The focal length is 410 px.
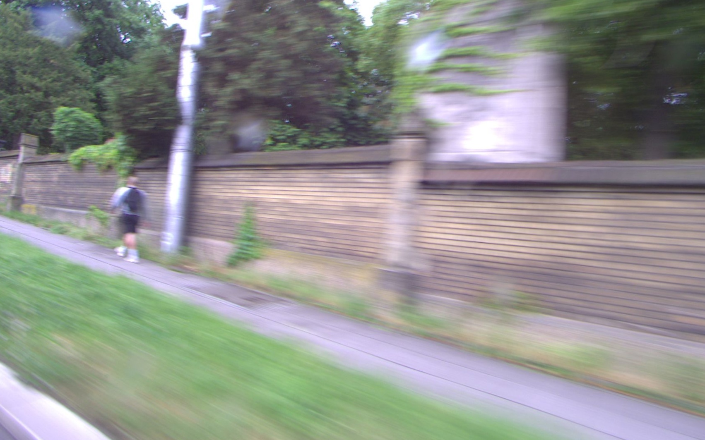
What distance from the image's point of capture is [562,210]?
16.1 ft

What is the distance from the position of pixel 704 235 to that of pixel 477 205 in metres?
2.47

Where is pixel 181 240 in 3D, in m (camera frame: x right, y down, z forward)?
(-3.85, 0.44, 9.37)

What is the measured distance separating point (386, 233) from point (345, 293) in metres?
1.15

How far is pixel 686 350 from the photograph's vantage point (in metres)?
4.06

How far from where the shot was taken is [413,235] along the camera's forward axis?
6092 millimetres

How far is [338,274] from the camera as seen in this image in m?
6.86

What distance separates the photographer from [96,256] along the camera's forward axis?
9.13 meters

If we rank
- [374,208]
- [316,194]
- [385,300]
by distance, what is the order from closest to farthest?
[385,300], [374,208], [316,194]

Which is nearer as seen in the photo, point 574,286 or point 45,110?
point 574,286

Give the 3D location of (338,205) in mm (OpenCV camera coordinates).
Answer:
(-229, -238, 7031)

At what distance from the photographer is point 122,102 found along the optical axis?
32.6ft

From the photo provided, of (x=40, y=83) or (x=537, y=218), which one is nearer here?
(x=537, y=218)

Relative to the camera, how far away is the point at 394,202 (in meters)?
6.21

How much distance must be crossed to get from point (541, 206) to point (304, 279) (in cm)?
411

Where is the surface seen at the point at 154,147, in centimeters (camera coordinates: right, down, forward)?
(-471, -165, 999)

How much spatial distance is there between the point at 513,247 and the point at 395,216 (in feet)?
5.69

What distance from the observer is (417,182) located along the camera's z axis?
20.0 feet

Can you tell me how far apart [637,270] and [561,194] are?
1.16 metres

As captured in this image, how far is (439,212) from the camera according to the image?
5.92 metres

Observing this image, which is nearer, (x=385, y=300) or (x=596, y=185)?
(x=596, y=185)

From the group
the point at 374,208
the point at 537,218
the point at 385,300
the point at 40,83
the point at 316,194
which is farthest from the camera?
the point at 40,83

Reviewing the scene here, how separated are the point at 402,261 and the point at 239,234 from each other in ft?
12.9
